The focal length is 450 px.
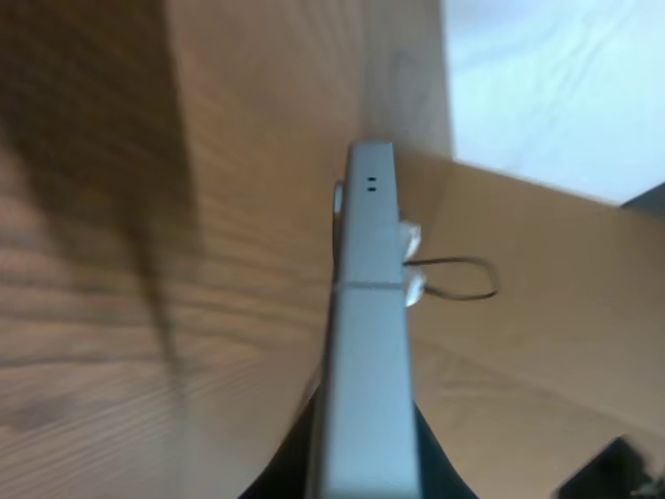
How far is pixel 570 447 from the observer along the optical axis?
88.6 centimetres

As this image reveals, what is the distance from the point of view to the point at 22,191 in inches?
4.75

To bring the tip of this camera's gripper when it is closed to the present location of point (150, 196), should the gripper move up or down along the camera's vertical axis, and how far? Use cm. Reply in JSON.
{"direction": "up", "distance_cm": 5.3}

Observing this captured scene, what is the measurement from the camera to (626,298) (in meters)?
0.868

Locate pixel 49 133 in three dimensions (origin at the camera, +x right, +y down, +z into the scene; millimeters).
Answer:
(-74, -31, 122)

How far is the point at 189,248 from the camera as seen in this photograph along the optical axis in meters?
0.197

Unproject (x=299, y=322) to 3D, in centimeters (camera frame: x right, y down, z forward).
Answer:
(-2.6, 6.0, 37.3)

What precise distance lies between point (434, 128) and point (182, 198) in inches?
20.82

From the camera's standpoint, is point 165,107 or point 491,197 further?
point 491,197

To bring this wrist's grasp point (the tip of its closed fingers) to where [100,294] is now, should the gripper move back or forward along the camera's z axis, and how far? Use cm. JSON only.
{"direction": "forward", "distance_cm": 6.4}

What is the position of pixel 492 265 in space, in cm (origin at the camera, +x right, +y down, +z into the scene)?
(35.0, 3.5, 96.6)

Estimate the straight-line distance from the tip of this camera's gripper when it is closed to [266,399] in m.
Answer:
0.287

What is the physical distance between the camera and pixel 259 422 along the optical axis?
1.206ft

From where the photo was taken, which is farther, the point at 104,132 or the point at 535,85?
the point at 535,85

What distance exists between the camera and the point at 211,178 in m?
0.194

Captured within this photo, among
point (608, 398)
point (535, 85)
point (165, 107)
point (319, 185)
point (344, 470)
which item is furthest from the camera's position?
point (608, 398)

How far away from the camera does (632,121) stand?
0.545 metres

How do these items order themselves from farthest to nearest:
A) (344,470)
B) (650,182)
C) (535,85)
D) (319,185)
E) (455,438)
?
(455,438), (650,182), (535,85), (319,185), (344,470)

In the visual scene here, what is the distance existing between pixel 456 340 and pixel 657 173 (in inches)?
19.72

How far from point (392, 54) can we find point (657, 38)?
0.247m

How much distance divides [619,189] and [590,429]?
1.578 ft

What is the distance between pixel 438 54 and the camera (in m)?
0.502

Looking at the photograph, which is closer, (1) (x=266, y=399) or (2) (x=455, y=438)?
(1) (x=266, y=399)

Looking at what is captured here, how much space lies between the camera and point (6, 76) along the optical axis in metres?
0.108

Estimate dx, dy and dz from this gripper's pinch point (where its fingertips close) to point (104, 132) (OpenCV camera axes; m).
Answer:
(-0.072, -0.069, 0.042)

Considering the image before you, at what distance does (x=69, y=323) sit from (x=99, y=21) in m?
0.092

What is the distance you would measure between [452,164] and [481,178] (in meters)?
0.072
